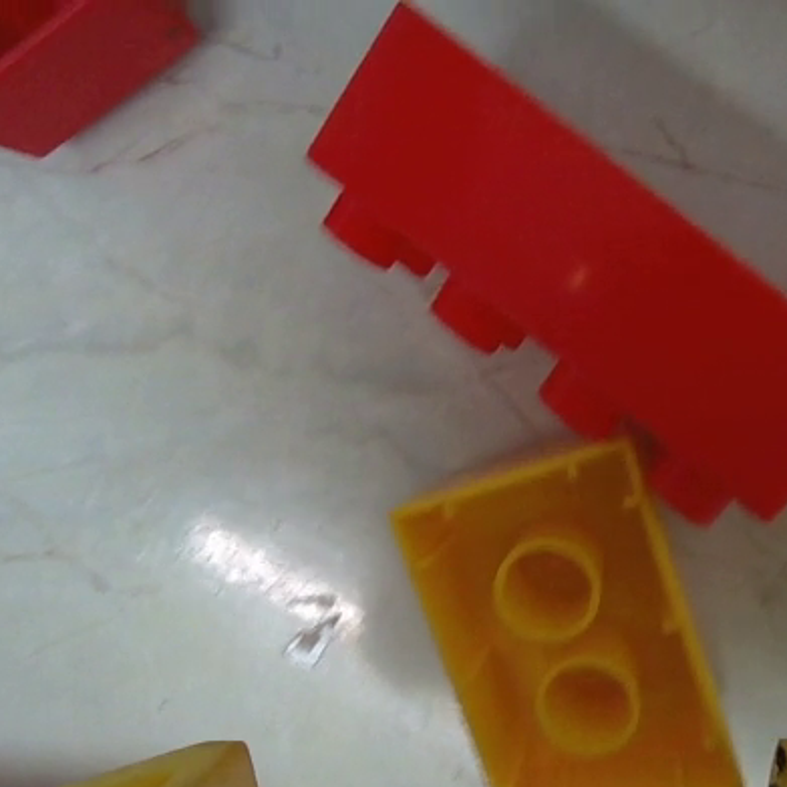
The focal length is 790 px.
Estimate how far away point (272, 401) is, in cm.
12.3
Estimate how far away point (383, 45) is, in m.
0.081
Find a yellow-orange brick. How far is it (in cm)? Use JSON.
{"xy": [570, 637], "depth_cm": 9.9}
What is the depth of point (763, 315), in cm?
7.9
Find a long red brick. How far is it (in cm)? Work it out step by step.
Location: (598, 345)
Edge pixels: (535, 338), (651, 189)
Size in the image = √((651 − 535)² + (338 − 189)²) = 189 px
True size ≈ 1.9 cm
Depth = focal length × true size / size in the image = 790 × 1.9 / 189 = 7.9 cm
